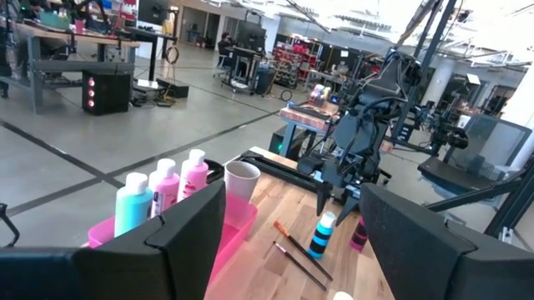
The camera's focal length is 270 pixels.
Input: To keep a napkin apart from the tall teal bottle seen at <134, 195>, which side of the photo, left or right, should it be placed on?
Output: Right
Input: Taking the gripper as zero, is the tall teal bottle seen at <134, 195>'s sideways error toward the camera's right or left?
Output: Left
